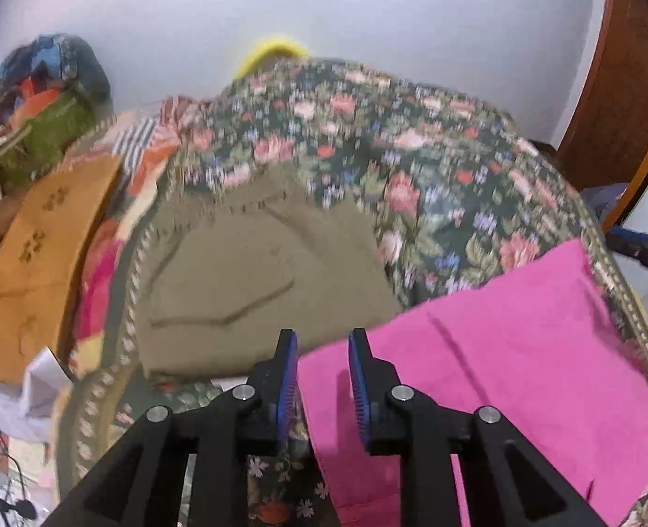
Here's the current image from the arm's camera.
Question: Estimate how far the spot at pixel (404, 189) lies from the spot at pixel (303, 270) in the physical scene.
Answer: 14.7 cm

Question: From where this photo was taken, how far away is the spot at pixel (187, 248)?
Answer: 23.6 cm

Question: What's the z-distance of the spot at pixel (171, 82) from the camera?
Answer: 104.3 cm

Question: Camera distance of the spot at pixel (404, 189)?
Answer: 29.1 cm

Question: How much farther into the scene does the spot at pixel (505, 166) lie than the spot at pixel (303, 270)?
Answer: 9.5 cm

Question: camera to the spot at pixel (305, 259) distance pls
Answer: 23.4 cm

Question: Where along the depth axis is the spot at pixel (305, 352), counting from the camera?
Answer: 19.2 cm

